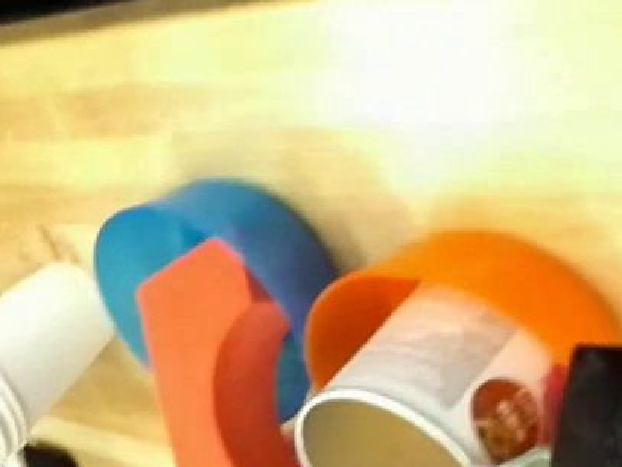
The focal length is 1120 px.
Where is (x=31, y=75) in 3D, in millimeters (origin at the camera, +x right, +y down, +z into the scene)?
(-139, -80, 547)

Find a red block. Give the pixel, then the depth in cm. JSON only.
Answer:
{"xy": [225, 454], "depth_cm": 47.2}

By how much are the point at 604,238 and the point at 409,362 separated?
0.080 m

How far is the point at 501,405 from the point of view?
0.396m

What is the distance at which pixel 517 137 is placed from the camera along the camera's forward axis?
412 millimetres

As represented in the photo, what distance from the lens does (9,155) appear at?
59.9 centimetres

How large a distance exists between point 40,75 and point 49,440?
1.042ft

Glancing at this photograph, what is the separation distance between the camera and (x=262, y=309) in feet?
1.531

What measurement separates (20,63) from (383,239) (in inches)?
8.09

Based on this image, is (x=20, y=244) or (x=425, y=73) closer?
(x=425, y=73)

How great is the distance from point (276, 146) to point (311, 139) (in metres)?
0.020

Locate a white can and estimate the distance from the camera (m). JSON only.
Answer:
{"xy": [431, 364], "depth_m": 0.395}

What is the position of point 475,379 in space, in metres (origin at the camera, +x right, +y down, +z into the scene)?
(0.053, 0.049, 0.395)

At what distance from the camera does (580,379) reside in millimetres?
167

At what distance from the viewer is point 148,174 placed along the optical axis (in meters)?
0.540

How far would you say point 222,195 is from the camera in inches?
19.40

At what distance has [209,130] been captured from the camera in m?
0.496

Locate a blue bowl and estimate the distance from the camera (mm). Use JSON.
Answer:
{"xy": [277, 231], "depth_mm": 479}

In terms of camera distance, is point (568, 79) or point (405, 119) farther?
point (405, 119)

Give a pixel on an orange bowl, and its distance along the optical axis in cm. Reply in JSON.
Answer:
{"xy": [507, 277], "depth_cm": 41.9}
